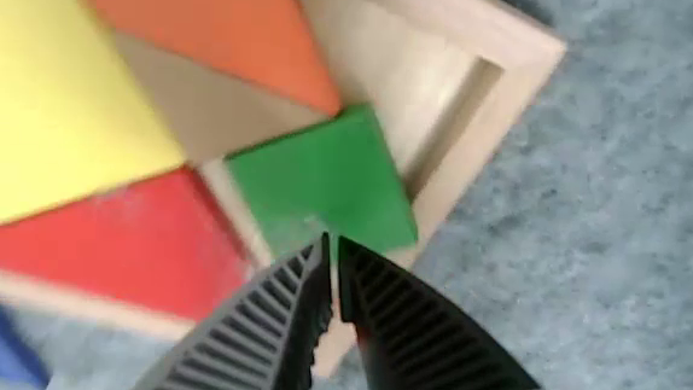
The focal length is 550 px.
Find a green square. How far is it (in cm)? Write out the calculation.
Position in the image: (316, 188)
Edges: (256, 225), (396, 170)
Size in the image = √((396 - 256)² + (225 - 170)²) = 150 px
True size ≈ 3.6 cm
Depth = focal length · true size / size in the image = 550 · 3.6 / 150 = 13.2 cm
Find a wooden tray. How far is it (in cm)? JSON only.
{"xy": [489, 42], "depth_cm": 10.4}
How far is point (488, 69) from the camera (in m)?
0.113
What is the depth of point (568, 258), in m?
0.152
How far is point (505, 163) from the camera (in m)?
0.128
